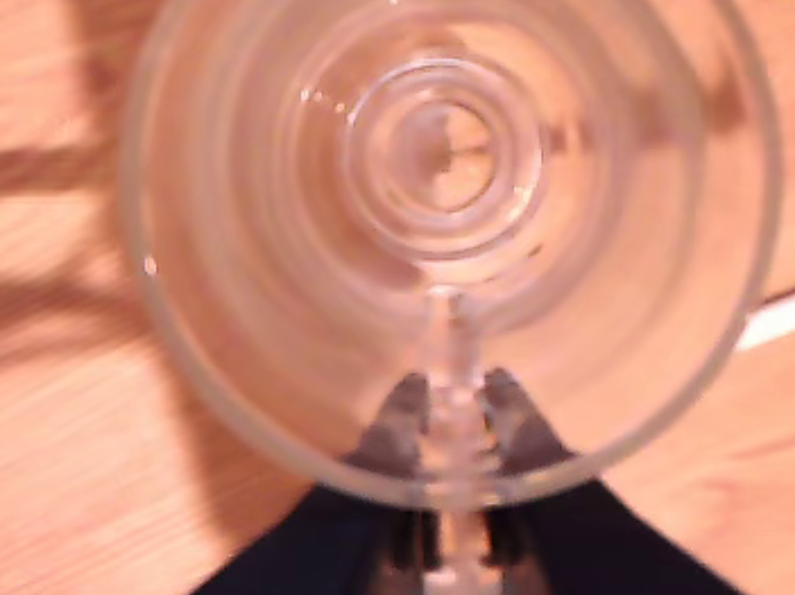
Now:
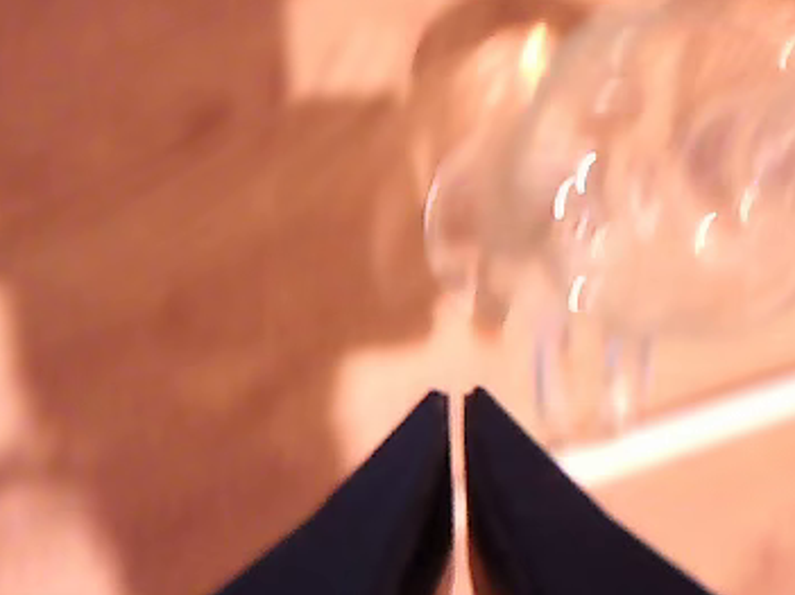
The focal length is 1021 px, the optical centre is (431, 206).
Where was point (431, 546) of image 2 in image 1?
on the gripper
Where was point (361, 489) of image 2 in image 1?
on the gripper
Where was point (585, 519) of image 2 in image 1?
on the gripper
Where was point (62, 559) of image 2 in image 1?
out of view
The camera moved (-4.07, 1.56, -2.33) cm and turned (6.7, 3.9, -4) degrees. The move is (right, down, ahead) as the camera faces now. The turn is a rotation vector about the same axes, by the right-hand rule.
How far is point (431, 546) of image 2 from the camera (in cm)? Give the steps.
Same point in image 1: it moves with the camera, so can't triangulate
Depth by eye ≈ 10.6 cm
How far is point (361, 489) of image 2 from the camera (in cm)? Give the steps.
Same point in image 1: it moves with the camera, so can't triangulate
Depth by eye ≈ 10.3 cm
